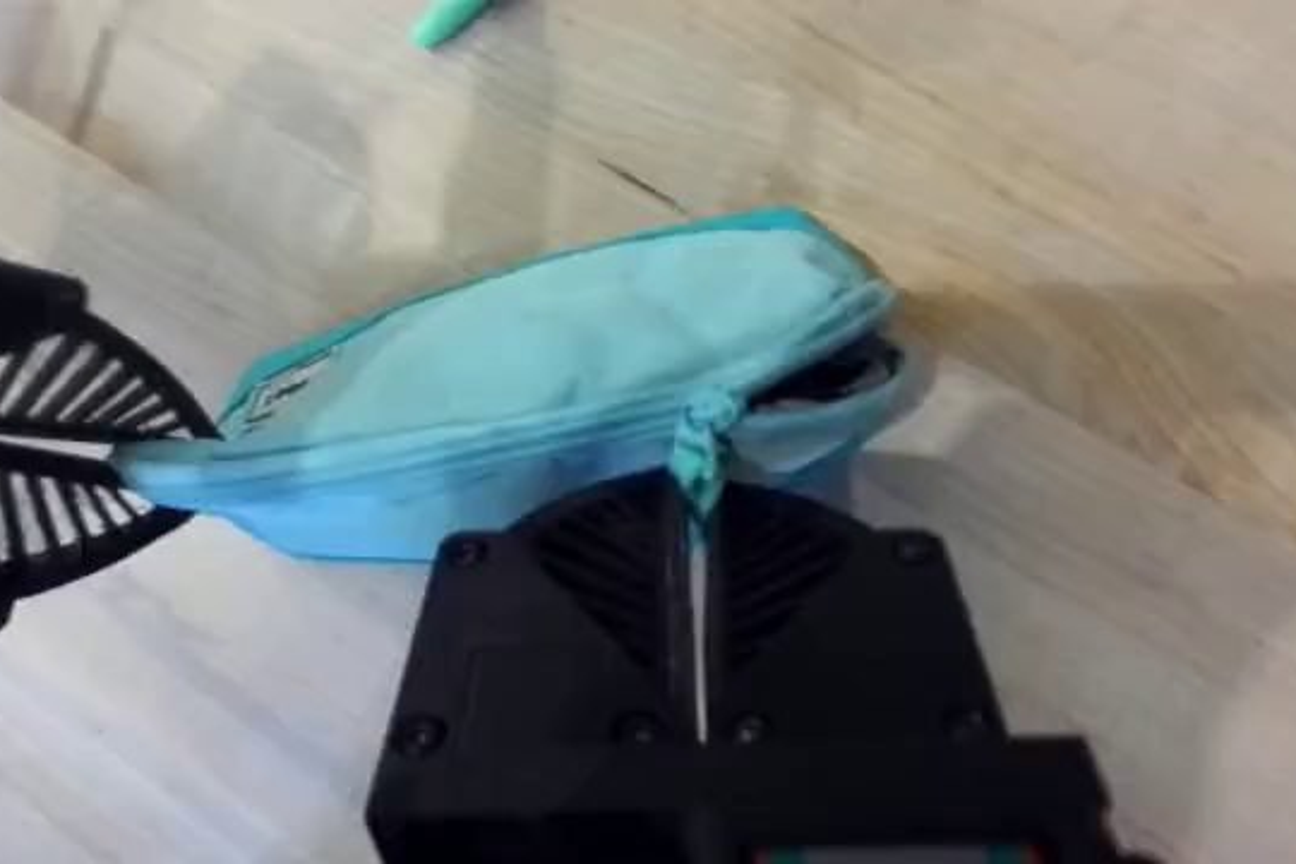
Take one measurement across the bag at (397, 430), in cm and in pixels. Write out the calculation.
True size ≈ 19.3 cm
Opposite edges: (131, 487), (873, 330)
Apparent size = √((873 − 131)² + (487 − 330)²) = 758 px
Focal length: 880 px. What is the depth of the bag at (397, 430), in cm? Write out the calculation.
Distance = focal length × true size ÷ apparent size = 880 × 19.3 ÷ 758 = 22.4 cm
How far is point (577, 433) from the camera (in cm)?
21.2
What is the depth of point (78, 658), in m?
0.355
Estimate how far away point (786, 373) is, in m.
0.211
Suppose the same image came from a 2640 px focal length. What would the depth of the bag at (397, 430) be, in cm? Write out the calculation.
Distance = focal length × true size ÷ apparent size = 2640 × 19.3 ÷ 758 = 67.2 cm
